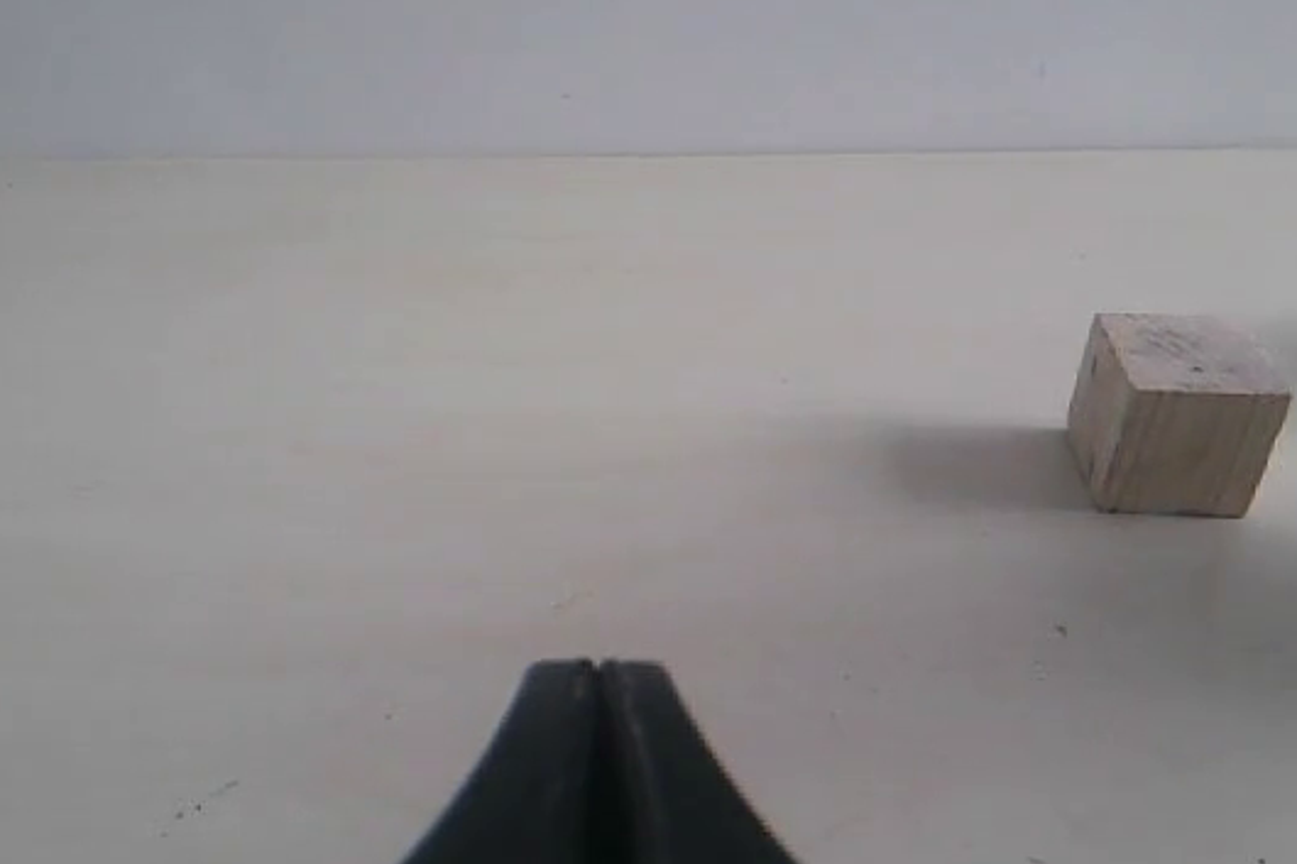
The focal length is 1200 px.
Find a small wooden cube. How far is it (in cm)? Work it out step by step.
Position in the image: (1178, 409)
Edge pixels: (1071, 410), (1284, 420)
Span in pixels = √((1284 − 1071)² + (420 − 410)²) = 213 px
True span ≈ 6.9 cm
Distance = focal length × true span ÷ span in pixels = 1200 × 6.9 ÷ 213 = 38.9 cm
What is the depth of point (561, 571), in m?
0.393
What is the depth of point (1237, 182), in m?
0.627
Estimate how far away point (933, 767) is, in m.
0.327
